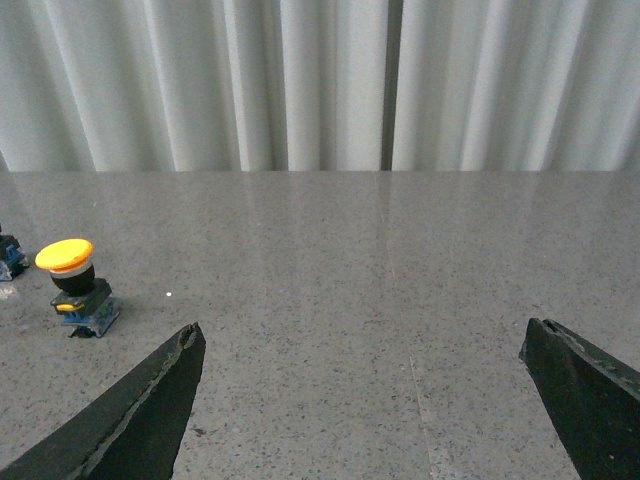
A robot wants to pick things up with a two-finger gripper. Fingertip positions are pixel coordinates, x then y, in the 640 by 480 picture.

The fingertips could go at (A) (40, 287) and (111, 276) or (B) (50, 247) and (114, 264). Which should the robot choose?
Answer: A

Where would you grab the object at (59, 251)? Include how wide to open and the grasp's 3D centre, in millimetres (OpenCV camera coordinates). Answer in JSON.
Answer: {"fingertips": [[32, 296], [116, 269]], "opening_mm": 61, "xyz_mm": [-198, 30, 320]}

